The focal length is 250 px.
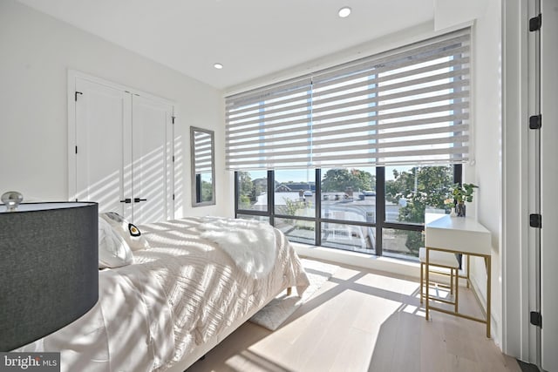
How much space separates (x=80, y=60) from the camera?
8.98 feet

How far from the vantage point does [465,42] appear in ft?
8.43

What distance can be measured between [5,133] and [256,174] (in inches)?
120

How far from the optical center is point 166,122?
142 inches

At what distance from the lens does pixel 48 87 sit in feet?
8.20

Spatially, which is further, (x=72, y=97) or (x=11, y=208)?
(x=72, y=97)

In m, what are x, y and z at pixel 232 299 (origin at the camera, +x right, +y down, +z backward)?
(-0.29, 0.71, -1.55)

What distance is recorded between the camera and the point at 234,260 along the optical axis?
1646 millimetres

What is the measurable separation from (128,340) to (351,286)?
7.27ft

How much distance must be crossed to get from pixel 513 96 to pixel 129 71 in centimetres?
390

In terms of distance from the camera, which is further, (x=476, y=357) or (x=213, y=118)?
(x=213, y=118)

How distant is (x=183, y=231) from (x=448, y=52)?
10.7ft

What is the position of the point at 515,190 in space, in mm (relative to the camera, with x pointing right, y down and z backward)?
(1512, 28, -1568)

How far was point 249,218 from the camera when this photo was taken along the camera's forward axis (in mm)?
4457

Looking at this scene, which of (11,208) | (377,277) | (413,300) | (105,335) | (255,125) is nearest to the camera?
(11,208)

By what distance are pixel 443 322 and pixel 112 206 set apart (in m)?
3.62

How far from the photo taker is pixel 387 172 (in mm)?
3152

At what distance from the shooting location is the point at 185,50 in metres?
3.21

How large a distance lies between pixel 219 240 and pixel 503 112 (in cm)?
212

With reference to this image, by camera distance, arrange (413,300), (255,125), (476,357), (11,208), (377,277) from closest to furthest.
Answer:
1. (11,208)
2. (476,357)
3. (413,300)
4. (377,277)
5. (255,125)

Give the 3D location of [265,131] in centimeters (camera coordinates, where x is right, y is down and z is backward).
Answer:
(-22, -91, -407)

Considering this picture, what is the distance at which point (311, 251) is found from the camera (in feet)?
12.0

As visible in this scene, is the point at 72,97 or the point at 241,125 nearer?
the point at 72,97
